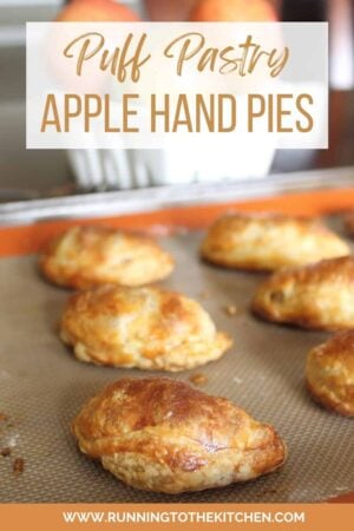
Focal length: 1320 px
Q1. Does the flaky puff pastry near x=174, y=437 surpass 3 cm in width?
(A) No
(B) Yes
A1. B

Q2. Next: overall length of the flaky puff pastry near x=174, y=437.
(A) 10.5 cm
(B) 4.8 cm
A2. A

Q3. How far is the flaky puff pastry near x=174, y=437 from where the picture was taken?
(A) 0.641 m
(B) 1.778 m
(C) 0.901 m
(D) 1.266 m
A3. A

